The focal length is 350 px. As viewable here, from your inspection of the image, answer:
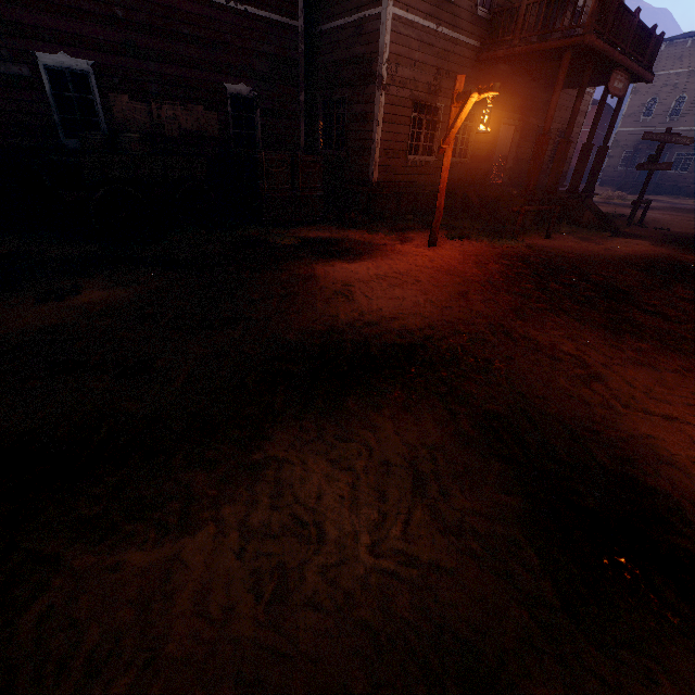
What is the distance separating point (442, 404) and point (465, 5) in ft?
40.8

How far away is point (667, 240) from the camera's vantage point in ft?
36.8

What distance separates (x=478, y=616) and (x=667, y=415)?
9.21ft

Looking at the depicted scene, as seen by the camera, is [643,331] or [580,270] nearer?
[643,331]

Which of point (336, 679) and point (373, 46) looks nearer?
point (336, 679)

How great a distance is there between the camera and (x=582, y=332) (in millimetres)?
4664

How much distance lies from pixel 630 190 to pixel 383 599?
1564 inches

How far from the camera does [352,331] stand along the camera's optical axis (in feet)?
14.1

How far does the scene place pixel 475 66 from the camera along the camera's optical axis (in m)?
11.0

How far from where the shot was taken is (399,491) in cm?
228

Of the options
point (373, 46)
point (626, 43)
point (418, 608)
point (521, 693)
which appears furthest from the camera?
point (626, 43)

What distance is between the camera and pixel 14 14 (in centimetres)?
672

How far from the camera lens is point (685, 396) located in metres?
3.45

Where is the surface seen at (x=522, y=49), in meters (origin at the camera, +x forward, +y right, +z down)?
(9.85, 4.97, -8.45)

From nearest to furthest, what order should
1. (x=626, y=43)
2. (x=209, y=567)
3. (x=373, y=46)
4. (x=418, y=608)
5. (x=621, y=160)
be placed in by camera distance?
1. (x=418, y=608)
2. (x=209, y=567)
3. (x=373, y=46)
4. (x=626, y=43)
5. (x=621, y=160)

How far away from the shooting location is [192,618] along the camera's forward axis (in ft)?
5.35

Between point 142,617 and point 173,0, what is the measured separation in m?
11.7

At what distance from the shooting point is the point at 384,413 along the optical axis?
2.97m

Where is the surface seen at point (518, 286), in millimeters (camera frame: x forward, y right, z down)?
(6289, 3095, -1110)

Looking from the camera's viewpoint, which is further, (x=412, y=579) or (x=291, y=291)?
(x=291, y=291)

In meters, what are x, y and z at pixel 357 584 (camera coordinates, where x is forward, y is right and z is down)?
(1.79, 0.05, 1.22)

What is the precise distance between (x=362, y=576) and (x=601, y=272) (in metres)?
8.21

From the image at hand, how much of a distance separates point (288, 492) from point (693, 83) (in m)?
43.7
